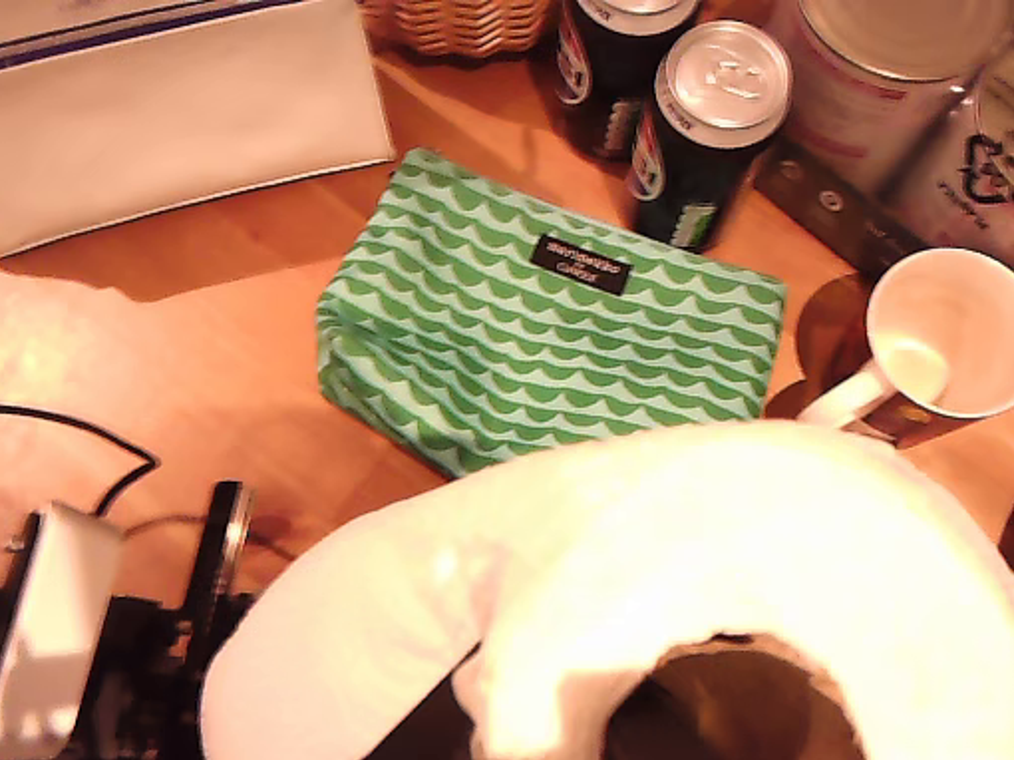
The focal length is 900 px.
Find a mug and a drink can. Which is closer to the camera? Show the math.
Mug: pixel (957, 329), depth ≈ 45.7 cm
Drink can: pixel (714, 114), depth ≈ 39.6 cm
Compare the depths: 39.6 < 45.7
Closer: drink can
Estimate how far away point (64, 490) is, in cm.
45.3
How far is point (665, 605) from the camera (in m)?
0.101
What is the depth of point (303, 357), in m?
0.477
